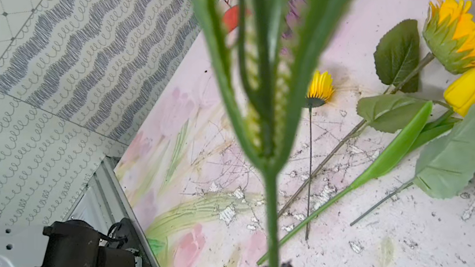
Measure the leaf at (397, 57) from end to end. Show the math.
True size ≈ 5.7 cm
Opposite edges: (394, 26), (400, 81)
Apparent size = sqrt((400 - 394)^2 + (81 - 26)^2) = 55 px
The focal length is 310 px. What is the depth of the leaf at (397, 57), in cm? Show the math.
Distance = focal length * true size / apparent size = 310 * 5.7 / 55 = 32.1 cm
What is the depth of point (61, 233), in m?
0.393
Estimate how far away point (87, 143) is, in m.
0.678
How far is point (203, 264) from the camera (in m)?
0.417
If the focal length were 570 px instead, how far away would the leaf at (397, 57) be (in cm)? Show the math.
Distance = focal length * true size / apparent size = 570 * 5.7 / 55 = 59.1 cm
